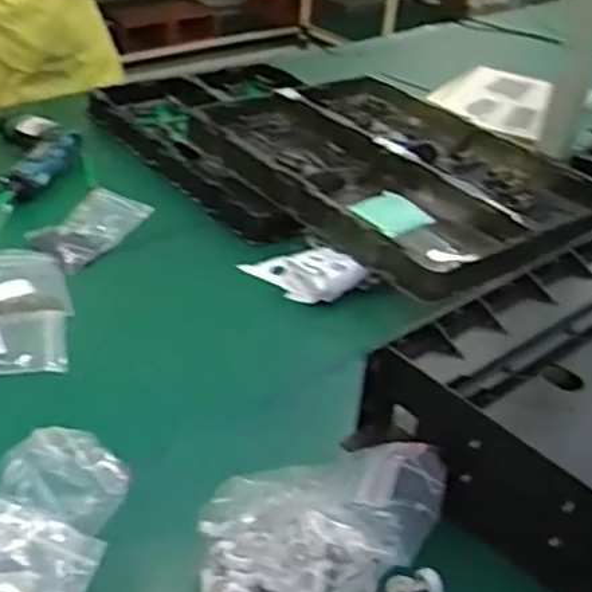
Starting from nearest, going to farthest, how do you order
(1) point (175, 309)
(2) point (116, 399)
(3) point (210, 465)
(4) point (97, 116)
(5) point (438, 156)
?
(3) point (210, 465) → (2) point (116, 399) → (1) point (175, 309) → (5) point (438, 156) → (4) point (97, 116)

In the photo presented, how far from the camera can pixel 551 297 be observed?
0.714 m

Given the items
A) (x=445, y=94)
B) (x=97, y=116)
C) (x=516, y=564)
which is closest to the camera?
(x=516, y=564)

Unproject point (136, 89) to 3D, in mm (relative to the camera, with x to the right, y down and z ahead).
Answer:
(-264, -341, 1333)

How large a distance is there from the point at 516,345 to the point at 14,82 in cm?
104.0

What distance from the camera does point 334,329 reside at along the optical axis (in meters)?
0.836

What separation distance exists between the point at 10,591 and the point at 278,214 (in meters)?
0.587

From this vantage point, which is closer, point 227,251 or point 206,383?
point 206,383

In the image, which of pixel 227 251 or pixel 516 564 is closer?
pixel 516 564

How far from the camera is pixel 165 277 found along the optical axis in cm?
91.6

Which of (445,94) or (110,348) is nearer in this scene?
(110,348)

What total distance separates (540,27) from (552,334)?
5.552 feet

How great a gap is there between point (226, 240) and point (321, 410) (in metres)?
0.329

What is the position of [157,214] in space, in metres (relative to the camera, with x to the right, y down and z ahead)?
(-0.174, -0.103, 1.014)

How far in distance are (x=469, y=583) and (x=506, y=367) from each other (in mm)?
167

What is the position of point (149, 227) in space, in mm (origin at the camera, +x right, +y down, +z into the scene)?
(-179, -84, 984)

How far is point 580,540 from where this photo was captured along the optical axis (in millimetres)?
516

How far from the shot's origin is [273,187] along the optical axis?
0.997 metres

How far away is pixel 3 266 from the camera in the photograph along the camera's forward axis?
0.890 meters

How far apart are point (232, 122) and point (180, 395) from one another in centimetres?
51.3

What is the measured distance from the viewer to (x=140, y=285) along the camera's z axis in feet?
2.984

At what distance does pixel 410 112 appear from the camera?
120.9 centimetres

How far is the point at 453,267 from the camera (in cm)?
83.1
